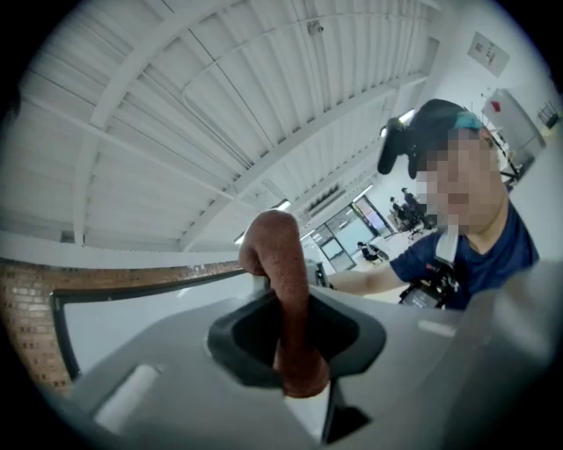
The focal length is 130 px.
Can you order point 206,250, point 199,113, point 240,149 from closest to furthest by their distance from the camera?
point 199,113 < point 240,149 < point 206,250

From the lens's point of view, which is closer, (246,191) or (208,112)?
(208,112)

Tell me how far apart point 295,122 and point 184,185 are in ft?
4.556

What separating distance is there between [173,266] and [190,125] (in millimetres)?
1632

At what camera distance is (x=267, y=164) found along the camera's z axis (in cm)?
147.4

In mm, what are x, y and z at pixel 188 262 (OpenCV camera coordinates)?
(-1410, 552, 1602)

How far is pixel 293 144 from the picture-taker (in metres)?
1.413

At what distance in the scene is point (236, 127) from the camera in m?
1.025

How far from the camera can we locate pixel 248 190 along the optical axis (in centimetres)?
157.8

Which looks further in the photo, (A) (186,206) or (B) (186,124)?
(A) (186,206)

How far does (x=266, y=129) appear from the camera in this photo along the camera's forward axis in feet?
3.950

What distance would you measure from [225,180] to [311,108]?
1308 mm

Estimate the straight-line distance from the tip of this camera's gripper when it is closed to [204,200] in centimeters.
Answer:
176.4

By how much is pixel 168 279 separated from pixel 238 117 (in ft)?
6.277

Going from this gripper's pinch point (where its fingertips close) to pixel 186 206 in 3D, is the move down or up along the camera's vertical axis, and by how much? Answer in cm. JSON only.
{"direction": "up", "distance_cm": 25.8}

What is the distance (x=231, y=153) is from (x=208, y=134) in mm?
324

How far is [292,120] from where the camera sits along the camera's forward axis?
4.120 feet

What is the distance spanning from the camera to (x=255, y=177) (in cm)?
150.7

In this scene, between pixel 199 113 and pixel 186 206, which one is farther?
pixel 186 206

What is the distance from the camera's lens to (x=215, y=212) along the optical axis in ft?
5.248

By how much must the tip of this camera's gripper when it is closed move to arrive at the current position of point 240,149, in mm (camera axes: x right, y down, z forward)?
(-503, -835, 1143)

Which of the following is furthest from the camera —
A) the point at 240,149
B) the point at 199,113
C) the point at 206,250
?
the point at 206,250

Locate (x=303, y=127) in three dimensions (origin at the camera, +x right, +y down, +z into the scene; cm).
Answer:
(19.5, -115.2, 138.5)

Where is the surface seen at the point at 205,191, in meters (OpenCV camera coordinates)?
(-0.967, -0.385, 1.397)

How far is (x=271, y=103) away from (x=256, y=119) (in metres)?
0.206

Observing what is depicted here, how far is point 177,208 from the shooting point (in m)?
1.307
